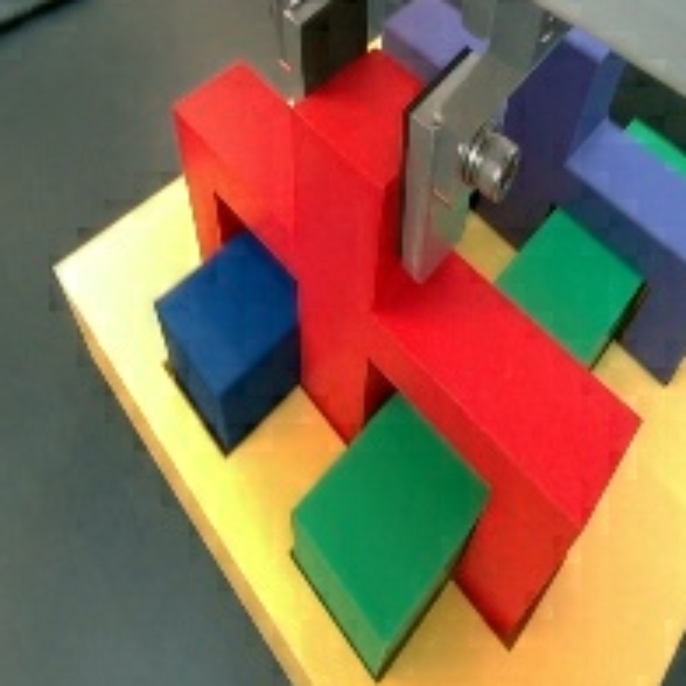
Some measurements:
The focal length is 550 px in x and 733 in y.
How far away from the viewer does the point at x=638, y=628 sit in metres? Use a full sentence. The point at x=638, y=628 sits 0.17 m from the camera.
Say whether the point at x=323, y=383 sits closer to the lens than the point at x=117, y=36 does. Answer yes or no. yes
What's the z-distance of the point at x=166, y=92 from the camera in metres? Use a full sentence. The point at x=166, y=92 appears at a camera distance of 0.35 m.
